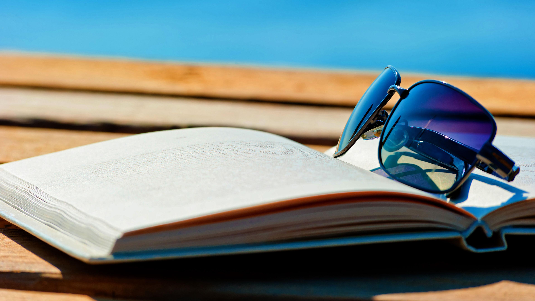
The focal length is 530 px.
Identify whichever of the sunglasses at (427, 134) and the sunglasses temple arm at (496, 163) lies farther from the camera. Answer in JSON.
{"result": "sunglasses"}

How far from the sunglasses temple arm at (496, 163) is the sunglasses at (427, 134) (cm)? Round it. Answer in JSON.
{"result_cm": 7}

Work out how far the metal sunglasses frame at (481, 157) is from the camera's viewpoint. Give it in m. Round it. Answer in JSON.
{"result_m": 0.32}

